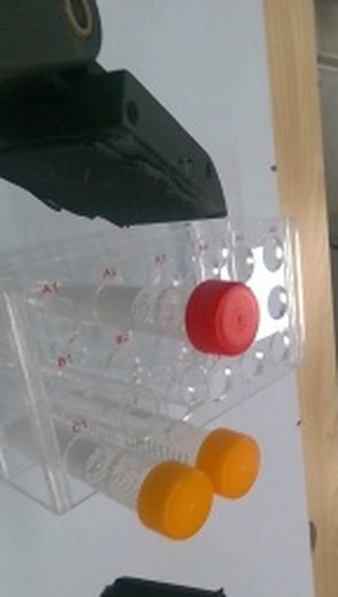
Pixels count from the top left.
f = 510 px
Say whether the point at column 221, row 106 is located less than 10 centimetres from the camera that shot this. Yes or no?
No

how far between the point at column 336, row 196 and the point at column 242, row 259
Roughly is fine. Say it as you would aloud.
One hundred seventy-one centimetres

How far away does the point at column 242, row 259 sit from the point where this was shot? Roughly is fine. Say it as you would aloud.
Twenty-three centimetres

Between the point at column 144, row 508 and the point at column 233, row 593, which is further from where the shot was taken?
The point at column 233, row 593

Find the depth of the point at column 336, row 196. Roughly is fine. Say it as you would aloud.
One hundred eighty-one centimetres

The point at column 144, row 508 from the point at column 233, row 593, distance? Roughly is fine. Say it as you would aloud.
Twenty-eight centimetres

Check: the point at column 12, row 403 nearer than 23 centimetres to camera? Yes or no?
Yes

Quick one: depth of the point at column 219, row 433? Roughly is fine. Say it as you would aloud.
Sixteen centimetres

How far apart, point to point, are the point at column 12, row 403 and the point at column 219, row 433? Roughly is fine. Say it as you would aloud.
Seven centimetres

